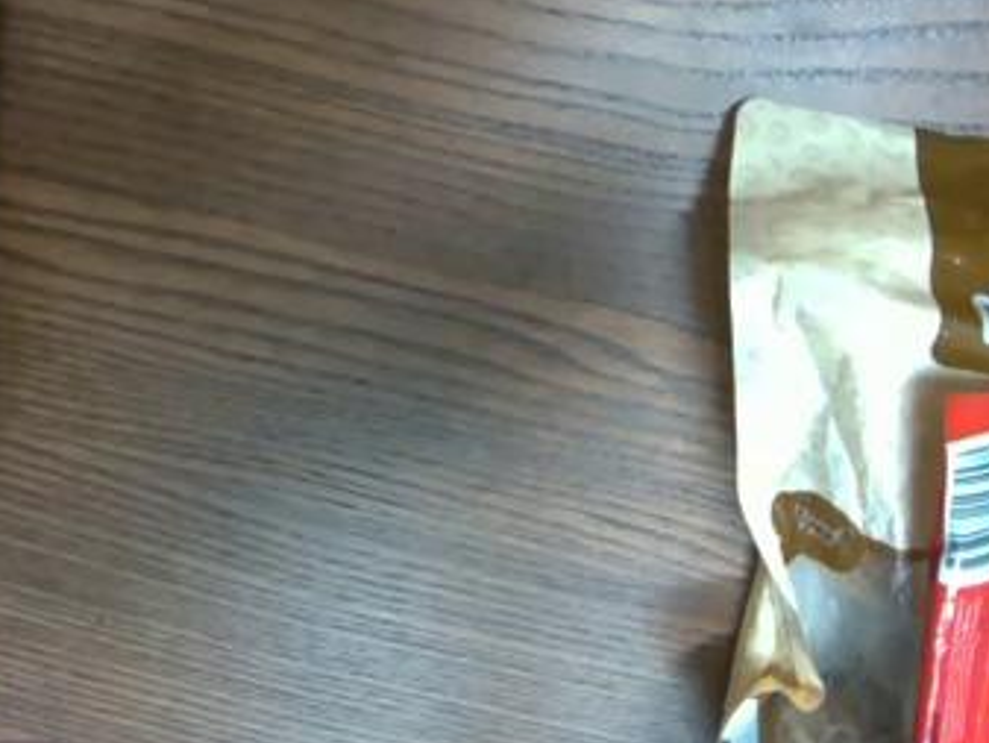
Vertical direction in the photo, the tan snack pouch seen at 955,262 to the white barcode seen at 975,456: down.
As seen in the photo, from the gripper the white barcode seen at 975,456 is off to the right.
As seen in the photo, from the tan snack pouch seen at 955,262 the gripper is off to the left.
